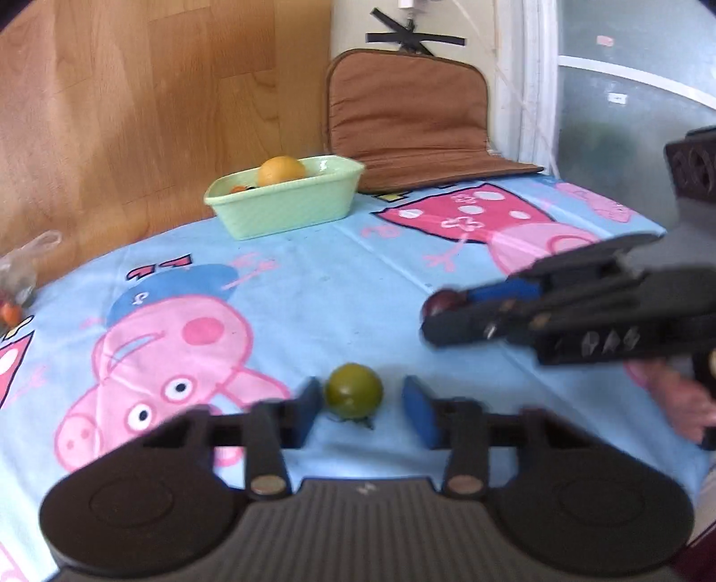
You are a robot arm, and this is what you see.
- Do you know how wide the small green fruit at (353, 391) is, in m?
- about 0.026 metres
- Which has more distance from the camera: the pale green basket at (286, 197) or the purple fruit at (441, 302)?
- the pale green basket
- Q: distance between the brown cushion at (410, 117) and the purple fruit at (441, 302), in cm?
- about 47.6 centimetres
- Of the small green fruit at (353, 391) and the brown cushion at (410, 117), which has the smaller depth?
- the small green fruit
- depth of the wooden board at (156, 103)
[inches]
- about 12.4 inches
